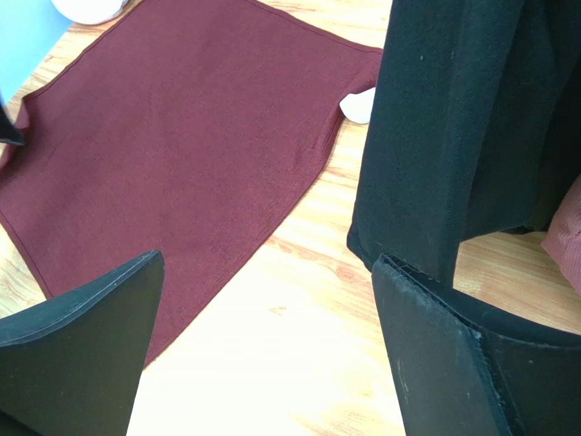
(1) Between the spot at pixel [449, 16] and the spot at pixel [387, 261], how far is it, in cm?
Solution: 7.4 centimeters
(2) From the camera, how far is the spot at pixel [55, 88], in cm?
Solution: 61.9 centimeters
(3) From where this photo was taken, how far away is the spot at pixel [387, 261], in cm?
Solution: 13.4 centimeters
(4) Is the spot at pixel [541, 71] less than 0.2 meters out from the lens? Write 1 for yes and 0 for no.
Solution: 1
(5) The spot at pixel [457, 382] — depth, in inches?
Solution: 3.3 inches
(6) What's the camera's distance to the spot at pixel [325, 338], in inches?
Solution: 14.4 inches
